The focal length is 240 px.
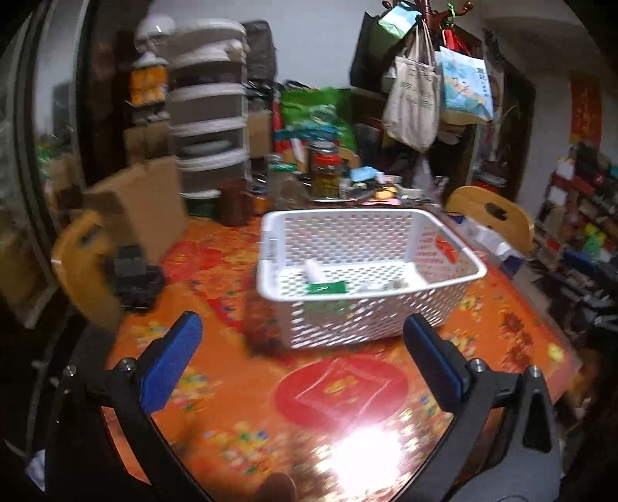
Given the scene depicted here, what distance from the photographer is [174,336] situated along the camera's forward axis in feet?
0.272

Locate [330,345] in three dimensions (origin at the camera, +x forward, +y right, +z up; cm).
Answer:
(32.3, 3.9, -14.7)

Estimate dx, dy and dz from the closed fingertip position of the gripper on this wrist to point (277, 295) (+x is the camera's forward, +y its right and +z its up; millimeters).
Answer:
(107, -26, -18)

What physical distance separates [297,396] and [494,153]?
2605 millimetres

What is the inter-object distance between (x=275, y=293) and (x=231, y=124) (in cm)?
53.2

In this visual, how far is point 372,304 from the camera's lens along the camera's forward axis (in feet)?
0.806

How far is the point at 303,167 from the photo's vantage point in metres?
1.119

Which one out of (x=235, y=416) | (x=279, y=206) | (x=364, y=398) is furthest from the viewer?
(x=279, y=206)

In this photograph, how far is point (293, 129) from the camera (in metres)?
1.081

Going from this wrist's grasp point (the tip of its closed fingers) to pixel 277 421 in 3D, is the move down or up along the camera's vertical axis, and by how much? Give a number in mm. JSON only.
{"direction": "down", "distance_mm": 177}

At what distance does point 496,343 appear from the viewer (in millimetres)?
288

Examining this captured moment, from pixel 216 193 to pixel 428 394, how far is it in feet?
2.229

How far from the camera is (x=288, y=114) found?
110.3 cm

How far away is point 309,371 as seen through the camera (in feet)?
0.946

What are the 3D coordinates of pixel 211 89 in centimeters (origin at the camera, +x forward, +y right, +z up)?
(48.4, -23.9, 40.1)

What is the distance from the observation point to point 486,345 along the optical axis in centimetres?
28.9

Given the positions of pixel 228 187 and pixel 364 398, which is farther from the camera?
pixel 228 187

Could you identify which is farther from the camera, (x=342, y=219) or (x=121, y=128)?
(x=121, y=128)

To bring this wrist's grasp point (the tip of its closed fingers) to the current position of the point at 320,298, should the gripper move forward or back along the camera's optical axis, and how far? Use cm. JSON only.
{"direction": "forward", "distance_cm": 10.3}

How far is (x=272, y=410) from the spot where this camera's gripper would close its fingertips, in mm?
203

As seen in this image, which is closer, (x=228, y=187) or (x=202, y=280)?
(x=202, y=280)

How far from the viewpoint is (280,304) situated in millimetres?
243

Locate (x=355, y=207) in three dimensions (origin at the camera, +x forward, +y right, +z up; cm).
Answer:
(73.1, 16.4, 11.7)

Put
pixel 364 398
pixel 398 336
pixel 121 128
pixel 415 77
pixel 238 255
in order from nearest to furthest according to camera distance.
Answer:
1. pixel 364 398
2. pixel 398 336
3. pixel 238 255
4. pixel 415 77
5. pixel 121 128

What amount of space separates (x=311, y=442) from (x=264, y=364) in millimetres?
128

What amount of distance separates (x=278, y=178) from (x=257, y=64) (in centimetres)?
72.0

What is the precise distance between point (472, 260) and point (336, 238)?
0.244 meters
